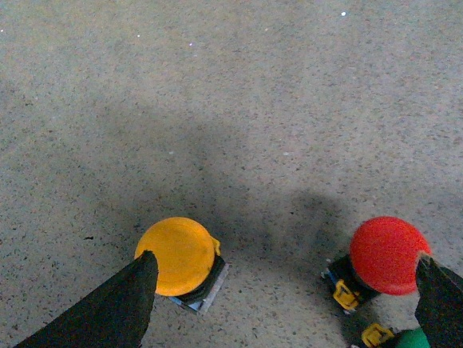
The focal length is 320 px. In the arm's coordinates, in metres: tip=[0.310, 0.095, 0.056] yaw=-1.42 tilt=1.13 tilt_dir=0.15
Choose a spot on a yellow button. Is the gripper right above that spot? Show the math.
Yellow button: at (179, 257)
Going straight down, the gripper lands at: (265, 339)
Offset right in the picture ~ -0.043 m
Offset up in the picture ~ 0.021 m
Picture right, in the arm's axes = (cos(yaw), sin(yaw)) = (cos(-1.42), sin(-1.42)) = (0.150, -0.989)
Picture up, in the arm's axes = (-sin(yaw), cos(yaw)) = (0.989, 0.150)
Move = offset right * picture right + offset up * picture up = -0.043 * (0.150, -0.989) + 0.021 * (0.989, 0.150) = (0.014, 0.046) m
New position = tip + move = (0.310, 0.095) + (0.014, 0.046) = (0.324, 0.141) m
Distance to move = sqrt(0.014**2 + 0.046**2) = 0.048 m
Lined up (within 0.02 m)? 0.048 >= 0.02, so no
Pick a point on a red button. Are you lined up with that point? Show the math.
Red button: at (387, 254)
Going straight down, the gripper lands at: (265, 339)
Offset right in the picture ~ 0.053 m
Offset up in the picture ~ 0.021 m
Picture right, in the arm's axes = (cos(yaw), sin(yaw)) = (cos(-1.42), sin(-1.42)) = (0.150, -0.989)
Picture up, in the arm's axes = (-sin(yaw), cos(yaw)) = (0.989, 0.150)
Move = offset right * picture right + offset up * picture up = 0.053 * (0.150, -0.989) + 0.021 * (0.989, 0.150) = (0.029, -0.049) m
New position = tip + move = (0.310, 0.095) + (0.029, -0.049) = (0.339, 0.046) m
Distance to move = sqrt(0.029**2 + (-0.049)**2) = 0.057 m
Lined up (within 0.02 m)? 0.057 >= 0.02, so no
